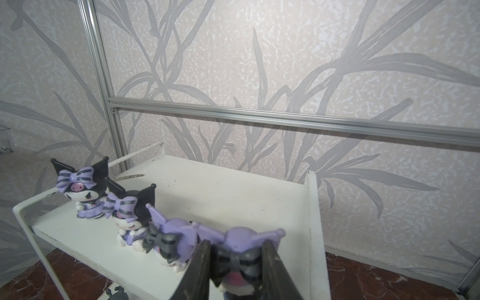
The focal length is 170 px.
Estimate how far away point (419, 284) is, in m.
0.456
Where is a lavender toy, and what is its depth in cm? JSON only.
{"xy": [124, 206], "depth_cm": 13.9}
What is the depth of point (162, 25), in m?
0.513
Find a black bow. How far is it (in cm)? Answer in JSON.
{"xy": [159, 239], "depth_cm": 12.6}
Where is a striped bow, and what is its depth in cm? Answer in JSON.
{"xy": [84, 175], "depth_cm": 16.9}
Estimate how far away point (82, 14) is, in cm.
55.2
